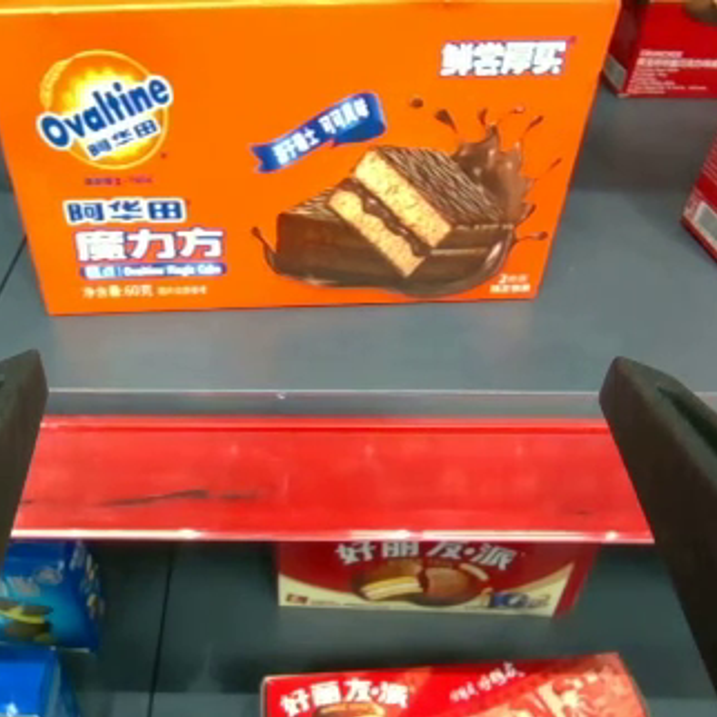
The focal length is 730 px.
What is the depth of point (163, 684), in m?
0.592
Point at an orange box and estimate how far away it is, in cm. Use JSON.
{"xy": [308, 152], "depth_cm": 22.4}
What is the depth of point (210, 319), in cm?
26.0
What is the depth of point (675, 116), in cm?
38.4
